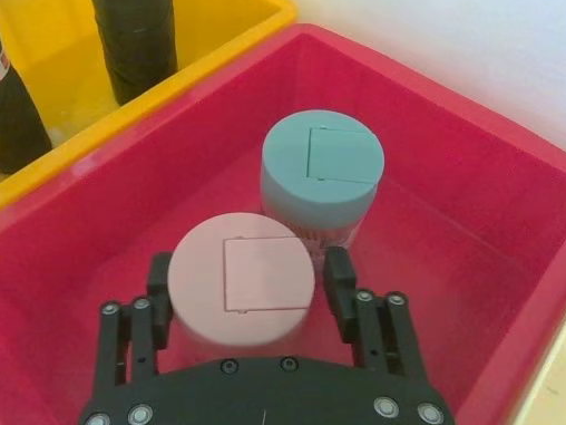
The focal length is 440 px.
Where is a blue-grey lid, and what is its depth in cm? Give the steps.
Location: (323, 158)
Edges: (262, 166), (383, 172)
Size in the image = √((383 - 262)² + (172 - 166)²) = 121 px
Real size ≈ 4.4 cm
Depth = focal length · real size / size in the image = 440 · 4.4 / 121 = 16.0 cm
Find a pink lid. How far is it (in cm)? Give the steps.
Location: (242, 278)
Edges: (168, 280), (313, 280)
Size in the image = 313 - 168 = 145 px
Real size ≈ 4.9 cm
Depth = focal length · real size / size in the image = 440 · 4.9 / 145 = 14.9 cm
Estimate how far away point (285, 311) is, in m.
0.140
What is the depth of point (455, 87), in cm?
24.9
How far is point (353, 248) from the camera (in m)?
0.237
